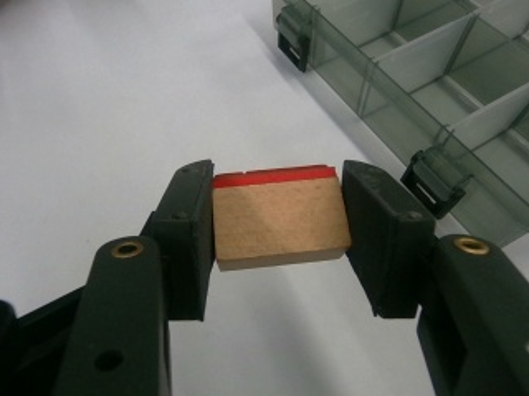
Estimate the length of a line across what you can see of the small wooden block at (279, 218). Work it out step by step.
Real size: about 2.5 cm
Endpoints: (275, 170), (284, 262)
Size in the image = sqrt((284 - 275)^2 + (262 - 170)^2) = 92 px
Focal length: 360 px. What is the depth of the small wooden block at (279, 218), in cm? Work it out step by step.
Distance = focal length * real size / size in the image = 360 * 2.5 / 92 = 9.8 cm
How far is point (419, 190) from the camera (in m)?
0.17
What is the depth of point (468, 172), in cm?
14.2
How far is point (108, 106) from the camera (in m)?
0.22
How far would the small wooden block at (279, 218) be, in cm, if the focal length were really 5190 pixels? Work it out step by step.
Distance = focal length * real size / size in the image = 5190 * 2.5 / 92 = 141.0 cm
